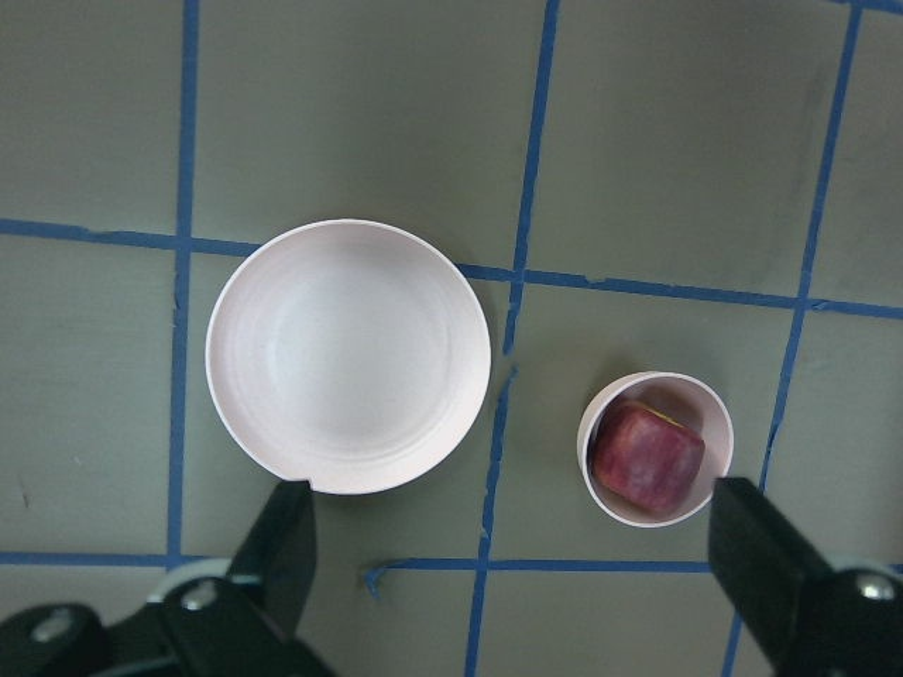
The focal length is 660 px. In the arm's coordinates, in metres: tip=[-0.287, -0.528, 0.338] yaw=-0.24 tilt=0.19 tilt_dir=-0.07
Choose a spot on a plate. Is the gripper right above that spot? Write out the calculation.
Plate: pixel (349, 356)
Where the gripper would land: (402, 311)
Gap right in the image ≈ -0.040 m
Gap up in the image ≈ -0.031 m
Image right, in the arm's axes = (cos(yaw), sin(yaw)) = (cos(-0.24), sin(-0.24)) = (0.971, -0.238)
Image up, in the arm's axes = (-sin(yaw), cos(yaw)) = (0.238, 0.971)
Move = gap right × image right + gap up × image up = -0.040 × (0.971, -0.238) + (-0.031) × (0.238, 0.971) = (-0.046, -0.021) m
Target = tip + move = (-0.287, -0.528) + (-0.046, -0.021) = (-0.333, -0.549) m
Distance to move = √((-0.046)² + (-0.021)²) = 0.051 m
Lined up (within 0.02 m)? 0.051 ≥ 0.02, so no
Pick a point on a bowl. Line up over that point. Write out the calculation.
Bowl: pixel (679, 395)
Where the gripper would land: (402, 311)
Gap right in the image ≈ 0.214 m
Gap up in the image ≈ -0.072 m
Image right, in the arm's axes = (cos(yaw), sin(yaw)) = (cos(-0.24), sin(-0.24)) = (0.971, -0.238)
Image up, in the arm's axes = (-sin(yaw), cos(yaw)) = (0.238, 0.971)
Move = gap right × image right + gap up × image up = 0.214 × (0.971, -0.238) + (-0.072) × (0.238, 0.971) = (0.191, -0.121) m
Target = tip + move = (-0.287, -0.528) + (0.191, -0.121) = (-0.096, -0.649) m
Distance to move = √(0.191² + (-0.121)²) = 0.226 m
Lined up before moving (within 0.02 m)? 0.226 ≥ 0.02, so no
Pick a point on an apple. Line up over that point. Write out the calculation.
Apple: pixel (646, 457)
Where the gripper would land: (402, 311)
Gap right in the image ≈ 0.171 m
Gap up in the image ≈ -0.107 m
Image right, in the arm's axes = (cos(yaw), sin(yaw)) = (cos(-0.24), sin(-0.24)) = (0.971, -0.238)
Image up, in the arm's axes = (-sin(yaw), cos(yaw)) = (0.238, 0.971)
Move = gap right × image right + gap up × image up = 0.171 × (0.971, -0.238) + (-0.107) × (0.238, 0.971) = (0.141, -0.145) m
Target = tip + move = (-0.287, -0.528) + (0.141, -0.145) = (-0.146, -0.673) m
Distance to move = √(0.141² + (-0.145)²) = 0.202 m
Lined up before moving (within 0.02 m)? 0.202 ≥ 0.02, so no
